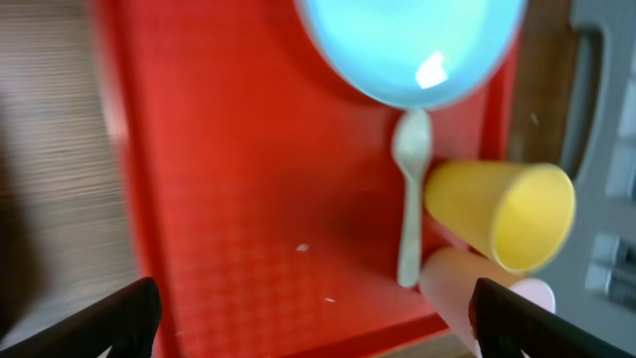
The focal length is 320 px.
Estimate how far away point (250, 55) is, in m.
0.213
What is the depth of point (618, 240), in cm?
28.3
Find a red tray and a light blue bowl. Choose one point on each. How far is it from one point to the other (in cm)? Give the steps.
Red tray: at (263, 178), depth ≈ 23.4 cm
Light blue bowl: at (415, 50), depth ≈ 24.8 cm
Offset in the image plane ≈ 15.2 cm
Depth offset = 24.8 − 23.4 = 1.4 cm
Total distance = √(offset in the image plane² + depth offset²) = √(15.2² + 1.4²) = 15.3 cm
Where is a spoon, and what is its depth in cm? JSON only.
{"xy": [411, 150], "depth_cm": 26.0}
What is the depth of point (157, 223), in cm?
21.6
